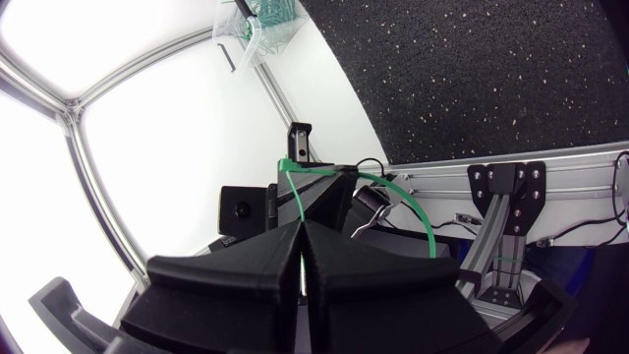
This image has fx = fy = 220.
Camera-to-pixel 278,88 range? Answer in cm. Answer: 79 centimeters
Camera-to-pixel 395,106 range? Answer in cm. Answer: 43 centimeters
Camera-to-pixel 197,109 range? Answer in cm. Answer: 70 centimeters
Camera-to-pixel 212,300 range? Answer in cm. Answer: 4 centimeters
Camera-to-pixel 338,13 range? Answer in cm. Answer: 40 centimeters
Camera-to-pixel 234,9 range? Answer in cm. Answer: 50 centimeters
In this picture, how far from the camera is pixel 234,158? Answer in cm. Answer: 76 centimeters
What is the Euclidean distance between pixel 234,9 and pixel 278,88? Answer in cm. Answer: 35 centimeters
